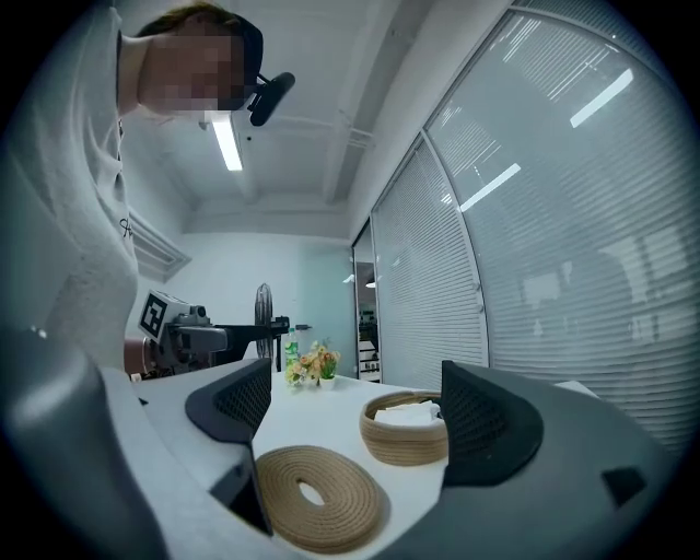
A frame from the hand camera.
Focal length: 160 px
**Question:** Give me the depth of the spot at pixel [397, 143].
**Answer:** 128.4 cm

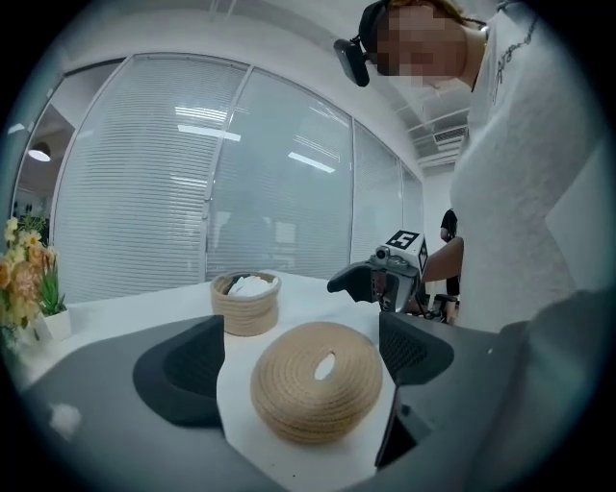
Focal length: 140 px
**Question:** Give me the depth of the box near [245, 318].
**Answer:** 22.0 cm

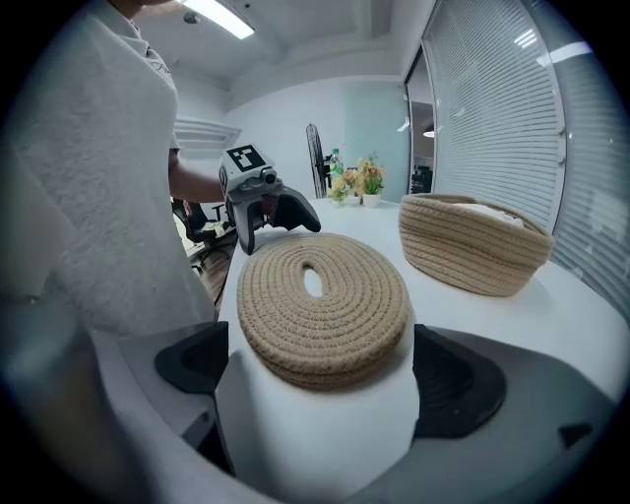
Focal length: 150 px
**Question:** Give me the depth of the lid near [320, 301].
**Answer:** 11.7 cm

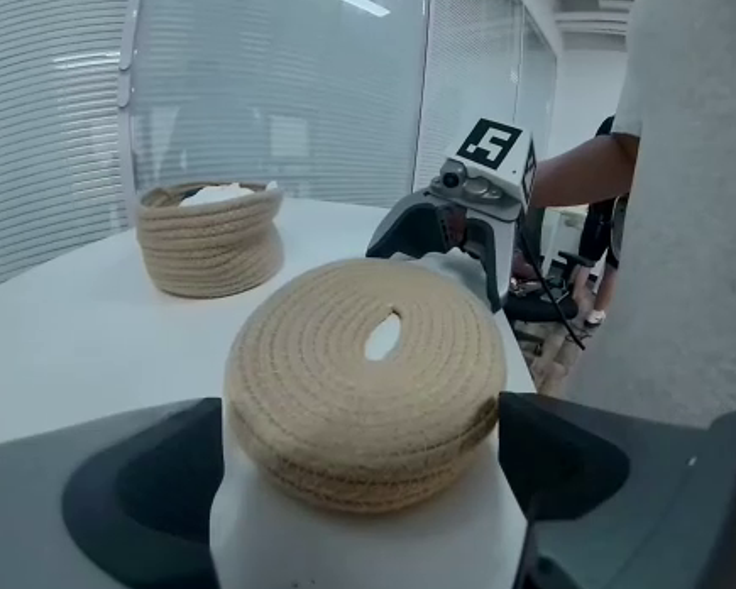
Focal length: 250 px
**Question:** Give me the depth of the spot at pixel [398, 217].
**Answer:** 27.4 cm

